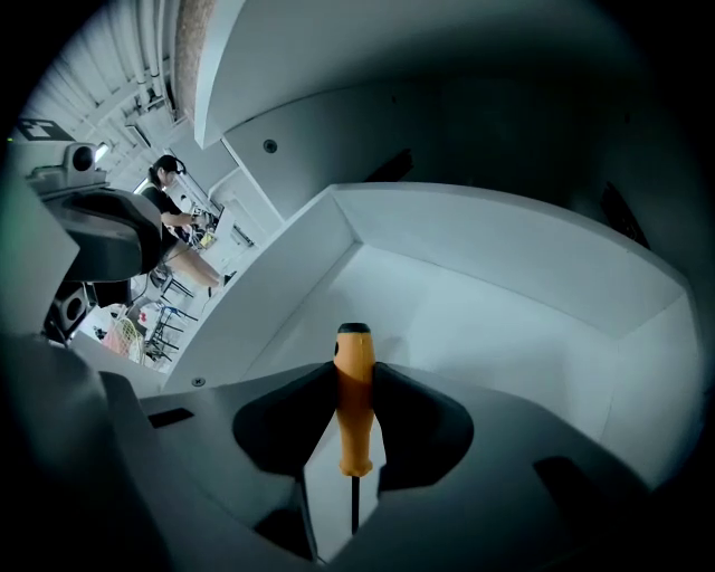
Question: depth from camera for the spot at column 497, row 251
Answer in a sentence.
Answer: The distance from the camera to the spot at column 497, row 251 comes out to 0.103 metres.

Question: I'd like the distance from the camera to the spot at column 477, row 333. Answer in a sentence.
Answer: The distance from the camera to the spot at column 477, row 333 comes out to 0.115 metres.

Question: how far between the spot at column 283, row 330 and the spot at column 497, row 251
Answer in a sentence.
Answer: In the real scene, the spot at column 283, row 330 and the spot at column 497, row 251 are separated by 0.222 metres, point to point.

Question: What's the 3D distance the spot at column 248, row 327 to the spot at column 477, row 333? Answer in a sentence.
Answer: Taking depth into account, the spot at column 248, row 327 and the spot at column 477, row 333 are 0.212 metres apart.

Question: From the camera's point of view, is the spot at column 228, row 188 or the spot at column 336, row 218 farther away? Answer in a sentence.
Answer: Between the spot at column 336, row 218 and the spot at column 228, row 188, the one lying at greater depth is the spot at column 228, row 188.

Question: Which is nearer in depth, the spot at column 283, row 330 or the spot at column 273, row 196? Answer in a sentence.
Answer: When the spot at column 283, row 330 and the spot at column 273, row 196 are compared by distance to the camera, the closer is the spot at column 273, row 196.

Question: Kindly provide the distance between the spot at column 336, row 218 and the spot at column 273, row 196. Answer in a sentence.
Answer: The estimated distance from the spot at column 273, row 196 to the spot at column 336, row 218 is 0.076 metres.

